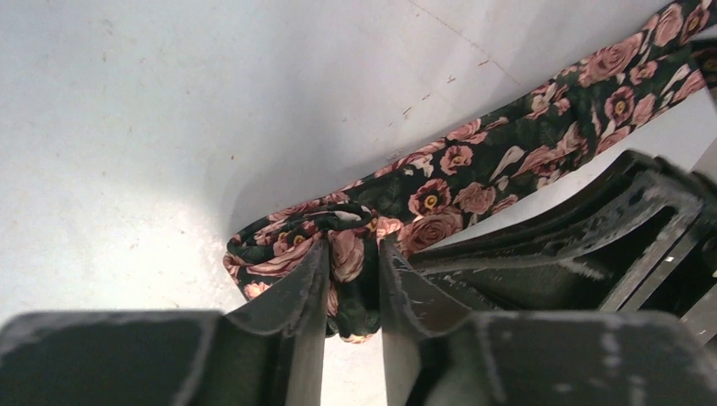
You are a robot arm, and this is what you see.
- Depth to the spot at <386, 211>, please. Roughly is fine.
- From the viewpoint of this photo, the spot at <386, 211> is 17cm away.
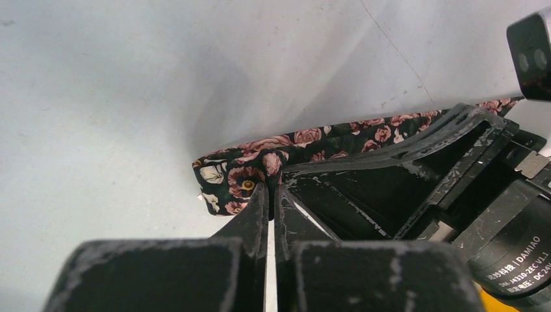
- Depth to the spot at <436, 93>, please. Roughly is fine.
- From the viewpoint of this photo, the spot at <436, 93> is 27cm away.
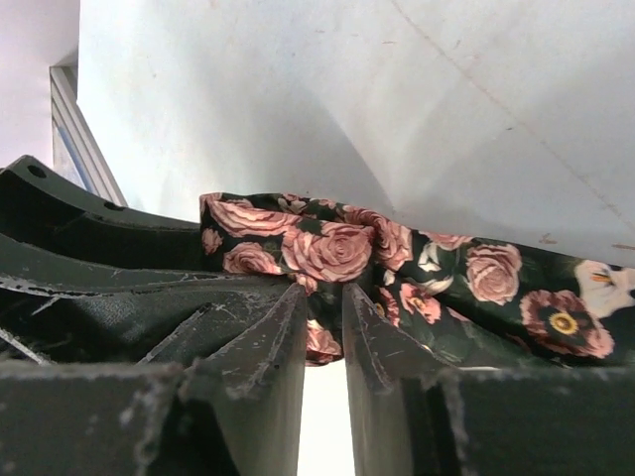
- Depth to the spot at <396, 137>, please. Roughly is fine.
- From the viewpoint of this photo, the spot at <396, 137> is 15cm away.
